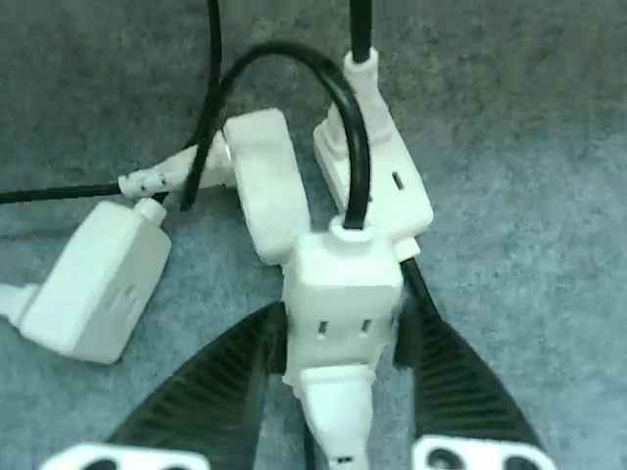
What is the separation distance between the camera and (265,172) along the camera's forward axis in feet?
0.48

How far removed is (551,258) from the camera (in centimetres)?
16.9

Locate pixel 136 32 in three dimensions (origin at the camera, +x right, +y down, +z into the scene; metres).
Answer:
(-0.085, -0.092, 0.200)

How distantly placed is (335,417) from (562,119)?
153 millimetres

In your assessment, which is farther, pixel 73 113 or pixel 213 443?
pixel 73 113

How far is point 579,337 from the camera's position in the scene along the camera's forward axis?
161mm

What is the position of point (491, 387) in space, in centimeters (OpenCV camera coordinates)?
(3.5, 3.2, 9.3)

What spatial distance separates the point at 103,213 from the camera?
14.9 cm

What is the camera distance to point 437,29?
0.20 meters

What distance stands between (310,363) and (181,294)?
69mm

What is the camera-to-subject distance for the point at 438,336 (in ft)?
0.36

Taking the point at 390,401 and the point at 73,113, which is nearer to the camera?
the point at 390,401

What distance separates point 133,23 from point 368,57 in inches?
5.12

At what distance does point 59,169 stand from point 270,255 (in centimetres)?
10.6

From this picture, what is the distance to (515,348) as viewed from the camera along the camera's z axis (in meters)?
0.16

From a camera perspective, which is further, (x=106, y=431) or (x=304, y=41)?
(x=304, y=41)

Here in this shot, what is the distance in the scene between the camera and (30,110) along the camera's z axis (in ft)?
0.62
